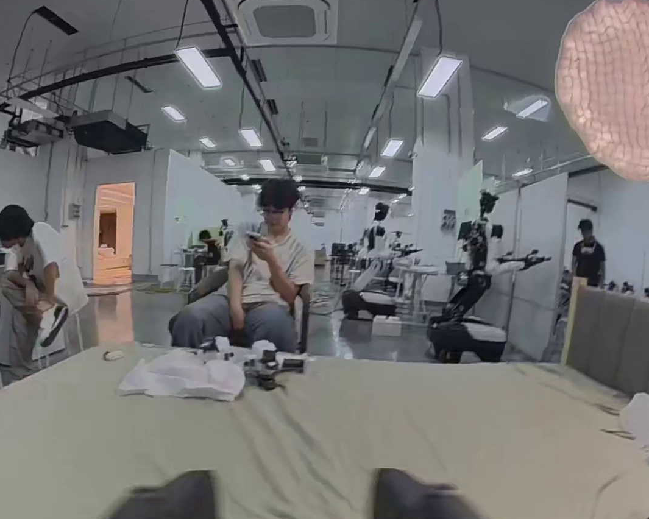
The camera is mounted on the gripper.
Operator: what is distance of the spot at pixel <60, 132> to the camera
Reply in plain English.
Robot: The spot at pixel <60, 132> sits about 5763 mm away.
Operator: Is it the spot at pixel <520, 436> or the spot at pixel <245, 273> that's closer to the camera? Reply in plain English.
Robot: Going with the spot at pixel <520, 436>.
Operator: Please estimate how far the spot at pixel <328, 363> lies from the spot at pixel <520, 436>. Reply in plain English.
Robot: Straight line: 667 mm.
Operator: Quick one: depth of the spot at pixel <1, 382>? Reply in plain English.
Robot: It's 1221 mm away.
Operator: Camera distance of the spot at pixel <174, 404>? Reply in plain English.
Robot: The spot at pixel <174, 404> sits about 723 mm away.
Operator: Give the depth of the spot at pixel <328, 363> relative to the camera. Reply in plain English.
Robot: I'd say 1143 mm.
